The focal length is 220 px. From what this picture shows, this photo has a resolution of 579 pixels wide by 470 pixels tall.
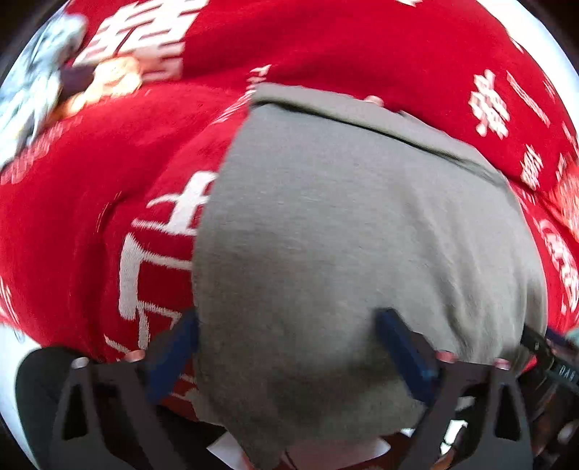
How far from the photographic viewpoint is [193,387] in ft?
0.277

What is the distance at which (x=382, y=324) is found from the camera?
9.4 centimetres

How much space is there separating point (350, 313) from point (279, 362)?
40mm

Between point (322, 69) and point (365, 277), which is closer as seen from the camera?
point (365, 277)

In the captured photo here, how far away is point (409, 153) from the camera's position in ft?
0.644

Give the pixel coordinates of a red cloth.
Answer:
(91, 217)

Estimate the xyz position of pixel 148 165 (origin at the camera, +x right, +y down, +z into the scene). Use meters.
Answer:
(-0.129, -0.074, 0.163)

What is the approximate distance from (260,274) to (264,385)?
5.3cm

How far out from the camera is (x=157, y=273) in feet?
0.325

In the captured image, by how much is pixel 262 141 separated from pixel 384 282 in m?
0.134

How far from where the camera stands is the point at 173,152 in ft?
0.609

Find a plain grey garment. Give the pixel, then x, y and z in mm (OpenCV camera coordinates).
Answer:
[344, 235], at (30, -6, 122)

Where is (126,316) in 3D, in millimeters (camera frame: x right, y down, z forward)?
(-86, 36, 89)

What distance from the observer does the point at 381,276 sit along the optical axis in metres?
0.112

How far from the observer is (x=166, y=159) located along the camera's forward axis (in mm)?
178

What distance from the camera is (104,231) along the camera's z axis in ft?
0.372

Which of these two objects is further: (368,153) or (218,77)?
(218,77)

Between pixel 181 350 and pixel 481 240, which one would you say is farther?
pixel 481 240

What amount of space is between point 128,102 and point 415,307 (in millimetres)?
463
